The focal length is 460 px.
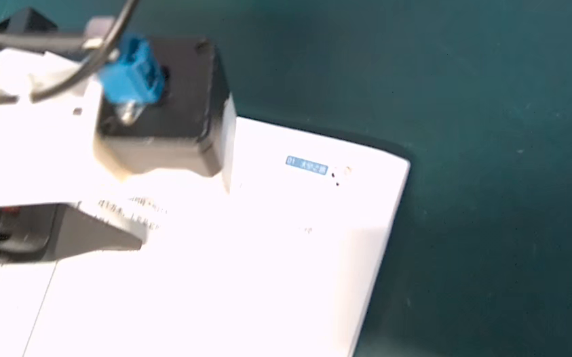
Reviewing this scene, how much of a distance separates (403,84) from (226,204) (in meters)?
0.098

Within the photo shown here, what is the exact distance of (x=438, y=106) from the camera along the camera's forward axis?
0.694 feet

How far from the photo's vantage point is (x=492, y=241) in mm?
192

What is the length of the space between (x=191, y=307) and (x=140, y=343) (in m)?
0.034

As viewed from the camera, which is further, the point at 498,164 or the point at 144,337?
the point at 144,337

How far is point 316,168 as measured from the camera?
0.722ft

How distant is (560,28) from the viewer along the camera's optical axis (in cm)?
20.4

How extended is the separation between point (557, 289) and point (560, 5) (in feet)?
0.353

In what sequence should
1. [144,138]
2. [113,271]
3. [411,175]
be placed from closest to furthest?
[144,138]
[411,175]
[113,271]

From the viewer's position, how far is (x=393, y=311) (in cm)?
19.6

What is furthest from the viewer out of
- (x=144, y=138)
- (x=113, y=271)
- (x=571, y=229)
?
(x=113, y=271)

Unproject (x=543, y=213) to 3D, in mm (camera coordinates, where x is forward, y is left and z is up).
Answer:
(190, -95, -12)

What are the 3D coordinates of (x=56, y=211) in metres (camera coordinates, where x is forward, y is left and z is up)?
(0.158, 0.085, -0.011)

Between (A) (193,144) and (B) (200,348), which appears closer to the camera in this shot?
(A) (193,144)

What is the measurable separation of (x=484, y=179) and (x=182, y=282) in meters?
0.142

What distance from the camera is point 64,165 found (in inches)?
4.76

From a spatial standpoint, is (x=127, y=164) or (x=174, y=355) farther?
(x=174, y=355)

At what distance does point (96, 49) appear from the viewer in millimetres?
107

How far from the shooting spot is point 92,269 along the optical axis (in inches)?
9.60

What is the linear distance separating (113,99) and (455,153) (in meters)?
0.145

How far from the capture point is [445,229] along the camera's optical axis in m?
0.198

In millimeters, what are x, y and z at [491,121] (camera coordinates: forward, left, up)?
(204, -82, 22)

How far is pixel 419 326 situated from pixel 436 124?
0.080 m
